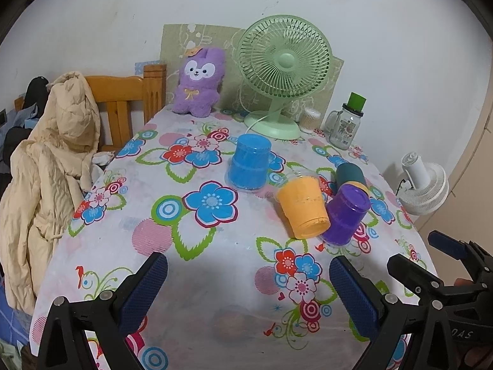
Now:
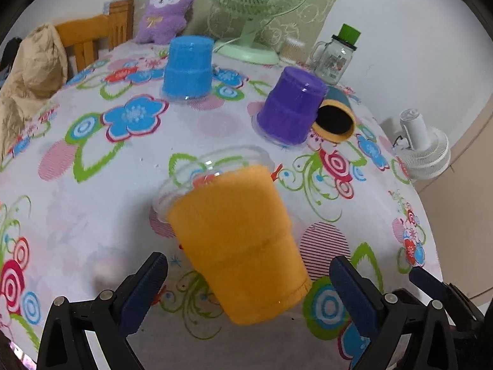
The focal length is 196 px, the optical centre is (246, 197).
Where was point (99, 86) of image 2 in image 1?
[162, 164]
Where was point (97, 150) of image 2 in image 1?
[193, 233]
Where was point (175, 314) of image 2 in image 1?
[282, 338]
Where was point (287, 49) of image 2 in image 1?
[306, 120]
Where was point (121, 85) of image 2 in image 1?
[185, 167]
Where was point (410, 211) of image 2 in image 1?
[412, 250]
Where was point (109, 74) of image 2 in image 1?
[165, 150]
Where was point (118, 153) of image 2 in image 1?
[214, 237]
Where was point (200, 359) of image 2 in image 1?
[298, 362]
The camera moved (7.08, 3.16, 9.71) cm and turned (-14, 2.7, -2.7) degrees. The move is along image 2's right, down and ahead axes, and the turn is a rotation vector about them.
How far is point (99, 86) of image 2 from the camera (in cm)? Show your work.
Match in image 1: (162, 164)
Lens distortion: too large to triangulate
Depth by eye ≈ 21.0 cm
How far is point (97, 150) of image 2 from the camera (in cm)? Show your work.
Match in image 1: (193, 233)
Lens distortion: too large to triangulate
Depth by eye ≈ 15.4 cm
